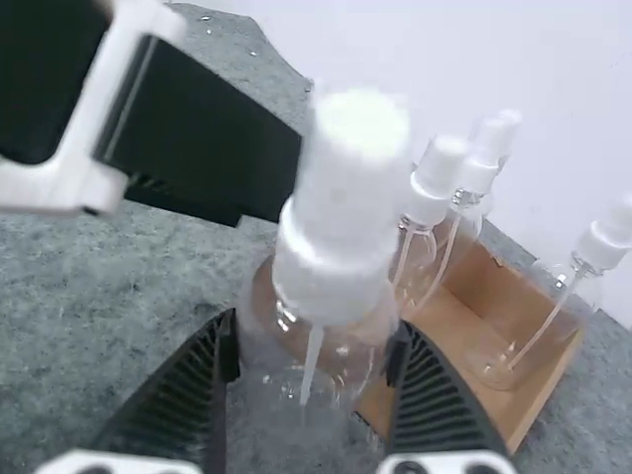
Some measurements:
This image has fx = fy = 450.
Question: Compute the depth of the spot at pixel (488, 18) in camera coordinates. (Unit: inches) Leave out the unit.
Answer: 17.3

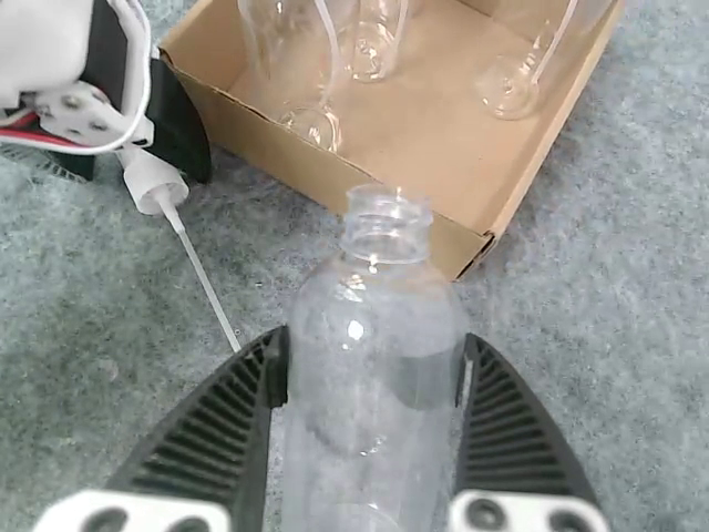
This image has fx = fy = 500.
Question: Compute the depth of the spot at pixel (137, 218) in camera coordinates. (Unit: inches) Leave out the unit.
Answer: 9.1

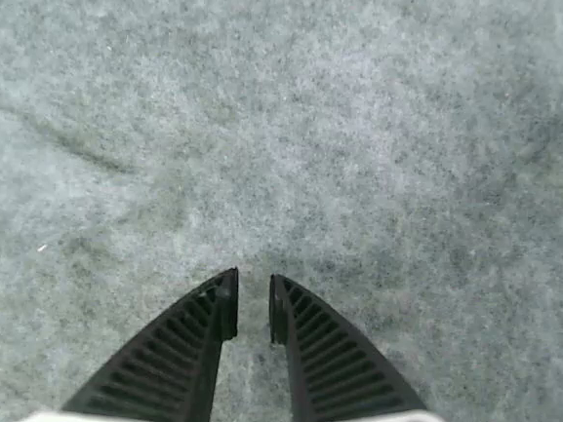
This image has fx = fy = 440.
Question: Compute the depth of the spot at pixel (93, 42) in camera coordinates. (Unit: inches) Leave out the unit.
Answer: 5.8

